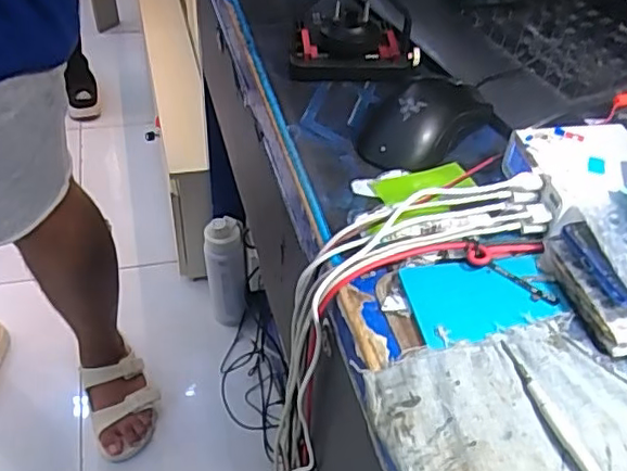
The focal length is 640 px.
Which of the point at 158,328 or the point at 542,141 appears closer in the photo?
the point at 542,141

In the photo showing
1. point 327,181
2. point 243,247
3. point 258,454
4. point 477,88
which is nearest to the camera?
point 327,181

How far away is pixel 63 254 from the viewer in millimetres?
966

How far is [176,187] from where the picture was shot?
1.37m

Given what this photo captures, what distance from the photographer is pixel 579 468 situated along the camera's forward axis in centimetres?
32.2

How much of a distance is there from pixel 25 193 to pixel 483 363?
630 millimetres

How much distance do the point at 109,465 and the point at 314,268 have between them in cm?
91.0

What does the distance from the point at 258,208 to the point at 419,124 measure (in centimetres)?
69.5

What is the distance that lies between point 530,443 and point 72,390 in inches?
52.07

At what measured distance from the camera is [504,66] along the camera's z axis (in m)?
0.60

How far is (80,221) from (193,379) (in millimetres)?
571

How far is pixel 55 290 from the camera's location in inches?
41.23

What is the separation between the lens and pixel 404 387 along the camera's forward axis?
0.36 metres

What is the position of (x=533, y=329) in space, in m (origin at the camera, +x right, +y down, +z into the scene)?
(0.133, 0.057, 0.389)

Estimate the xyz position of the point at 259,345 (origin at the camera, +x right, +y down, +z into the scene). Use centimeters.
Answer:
(-10.9, 22.3, 128.7)

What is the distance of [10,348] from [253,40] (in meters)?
1.07

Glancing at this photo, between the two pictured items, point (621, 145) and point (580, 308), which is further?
point (621, 145)

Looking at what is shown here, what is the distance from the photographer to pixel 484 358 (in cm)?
37.0

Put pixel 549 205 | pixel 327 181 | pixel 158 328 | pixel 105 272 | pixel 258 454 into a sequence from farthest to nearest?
pixel 158 328 > pixel 258 454 > pixel 105 272 > pixel 327 181 > pixel 549 205

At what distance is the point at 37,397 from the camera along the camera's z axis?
4.751ft

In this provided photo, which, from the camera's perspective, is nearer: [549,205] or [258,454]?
[549,205]

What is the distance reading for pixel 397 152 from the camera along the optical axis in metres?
0.51

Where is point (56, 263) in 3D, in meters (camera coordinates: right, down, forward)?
(-0.396, 0.043, 0.984)
